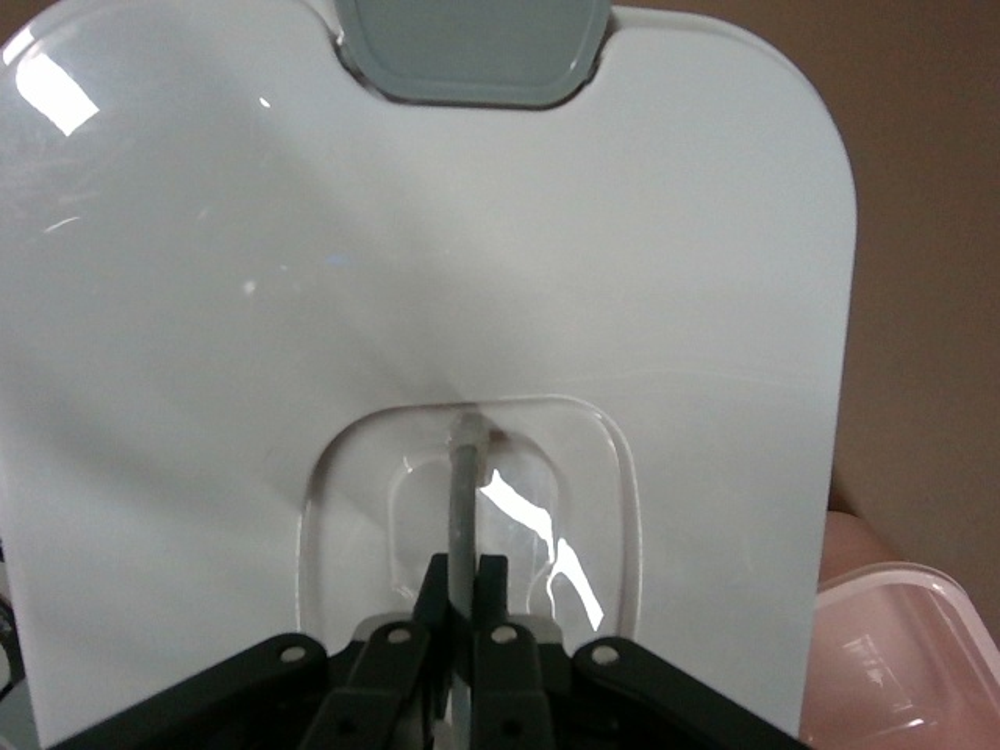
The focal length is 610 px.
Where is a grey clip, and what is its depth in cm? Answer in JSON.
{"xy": [488, 53], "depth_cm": 16.1}
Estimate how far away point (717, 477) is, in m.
0.217
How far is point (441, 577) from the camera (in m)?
0.147
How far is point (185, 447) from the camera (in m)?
0.189
